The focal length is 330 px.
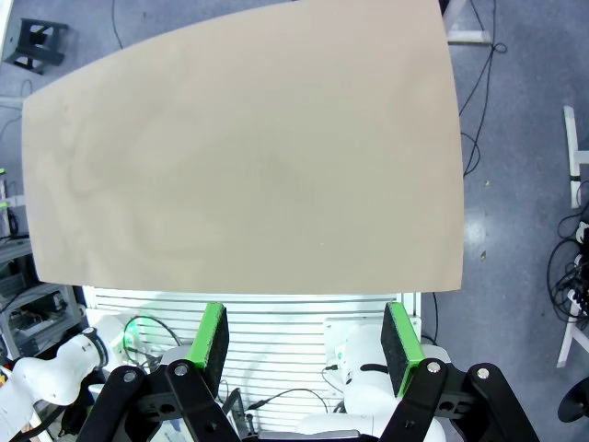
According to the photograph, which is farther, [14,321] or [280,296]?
[14,321]

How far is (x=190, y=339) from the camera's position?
0.92 metres

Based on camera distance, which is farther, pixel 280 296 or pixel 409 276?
pixel 280 296

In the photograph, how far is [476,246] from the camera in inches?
55.09

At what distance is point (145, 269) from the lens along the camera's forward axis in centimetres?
73.8

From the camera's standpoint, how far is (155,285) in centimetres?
74.0

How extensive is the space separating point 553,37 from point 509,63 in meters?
0.36

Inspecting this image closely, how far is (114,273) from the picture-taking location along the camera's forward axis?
76.3 cm

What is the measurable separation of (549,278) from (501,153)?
0.69 meters

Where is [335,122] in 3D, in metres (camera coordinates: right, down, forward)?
(0.073, -0.197, 0.596)

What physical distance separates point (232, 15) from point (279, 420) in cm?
108.2

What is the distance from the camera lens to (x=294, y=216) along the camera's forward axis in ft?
2.11

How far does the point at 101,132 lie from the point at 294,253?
560 mm

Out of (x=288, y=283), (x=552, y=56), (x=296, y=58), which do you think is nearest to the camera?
(x=296, y=58)

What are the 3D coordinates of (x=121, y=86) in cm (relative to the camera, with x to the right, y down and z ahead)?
(-42.0, -34.2, 67.6)

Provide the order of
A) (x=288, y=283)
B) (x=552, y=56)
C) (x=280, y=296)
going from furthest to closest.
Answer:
(x=552, y=56) → (x=280, y=296) → (x=288, y=283)

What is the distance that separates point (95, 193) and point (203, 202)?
0.32 metres

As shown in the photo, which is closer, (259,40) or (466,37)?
(259,40)

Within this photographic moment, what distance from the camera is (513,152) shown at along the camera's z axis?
128.4 cm

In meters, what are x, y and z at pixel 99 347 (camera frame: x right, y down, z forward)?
(-0.582, 0.353, 0.830)

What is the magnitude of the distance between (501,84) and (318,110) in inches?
47.01

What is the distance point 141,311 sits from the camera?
3.080 ft

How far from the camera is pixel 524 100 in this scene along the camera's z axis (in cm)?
122.4
